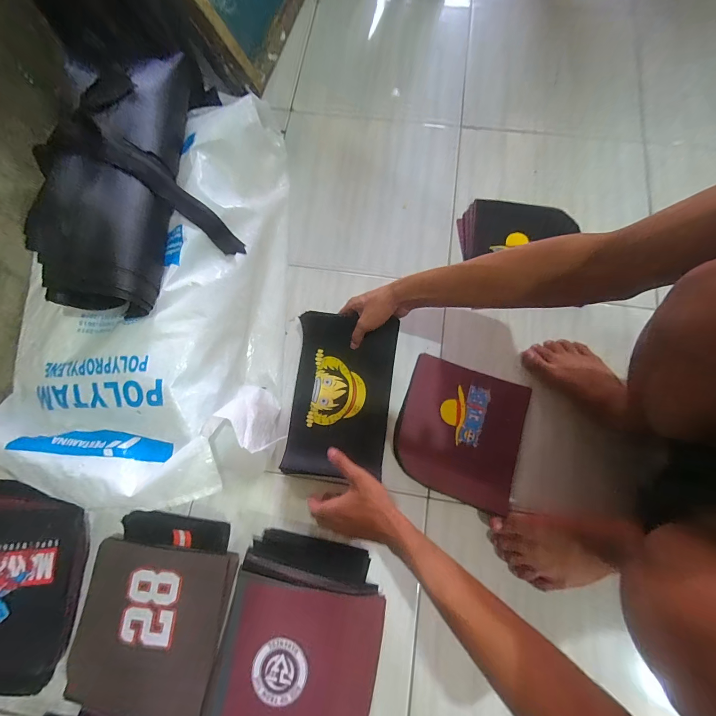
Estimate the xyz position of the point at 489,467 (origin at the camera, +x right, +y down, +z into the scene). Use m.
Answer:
(0.220, 0.185, 0.539)

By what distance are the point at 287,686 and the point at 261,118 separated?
3.162 feet

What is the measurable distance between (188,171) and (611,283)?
64.1 cm

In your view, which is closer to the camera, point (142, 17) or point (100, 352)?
point (100, 352)

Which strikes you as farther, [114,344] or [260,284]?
[260,284]

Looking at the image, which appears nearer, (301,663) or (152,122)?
(301,663)

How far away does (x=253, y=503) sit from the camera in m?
0.548

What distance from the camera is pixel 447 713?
1.541 ft

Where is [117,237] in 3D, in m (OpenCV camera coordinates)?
(-0.337, -0.169, 0.450)

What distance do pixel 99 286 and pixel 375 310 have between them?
1.260 feet

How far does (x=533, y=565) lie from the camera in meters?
0.498

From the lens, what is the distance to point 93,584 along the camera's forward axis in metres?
0.500

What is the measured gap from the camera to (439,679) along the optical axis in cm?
48.5

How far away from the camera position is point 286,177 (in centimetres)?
68.4

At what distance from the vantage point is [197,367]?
49.0cm

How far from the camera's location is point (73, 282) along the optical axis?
1.436ft

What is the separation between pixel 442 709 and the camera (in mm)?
471

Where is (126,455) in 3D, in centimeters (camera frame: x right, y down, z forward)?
(-33.6, 14.2, 46.6)

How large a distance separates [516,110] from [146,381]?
1407 millimetres

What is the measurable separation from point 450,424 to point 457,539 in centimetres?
31.1

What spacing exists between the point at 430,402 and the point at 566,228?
1.605 feet
